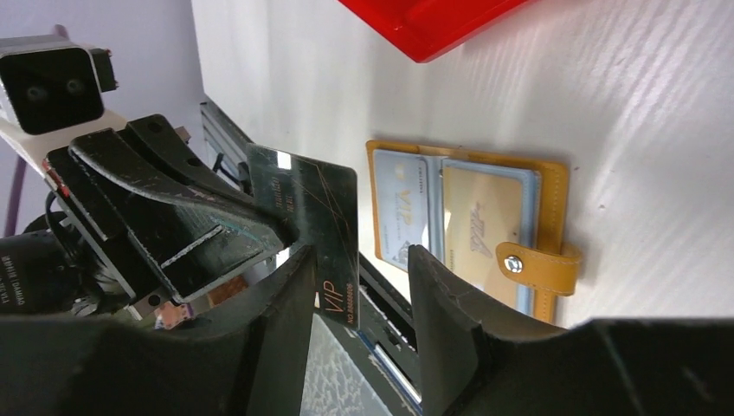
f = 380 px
How far do I shift left or right to line up with the dark credit card at 304,188?
The left-right offset of the dark credit card at 304,188 with respect to the end effector is 2.4cm to the left.

Teleop check — nudging the hand 1cm forward, would it still be short of the dark credit card at 304,188?
yes

Say whether the arm needs to shift left or right to align with the gold card at 482,195.
In the photo, the gold card at 482,195 is found to the right of the gripper.

What's the lateral misalignment of the card holder at 536,260 relative to the jaws?
The horizontal offset in the image from the tool tip to the card holder at 536,260 is 8.5cm to the right.

By how much should the gripper move forward to bring its tips level with the gold card at 482,195?
Depth-wise, along the approach, the gold card at 482,195 lies in front of the fingers by 5.9cm.

Give me the range from the camera to the card holder at 536,260.
The distance between the lens and the card holder at 536,260 is 18.2cm.

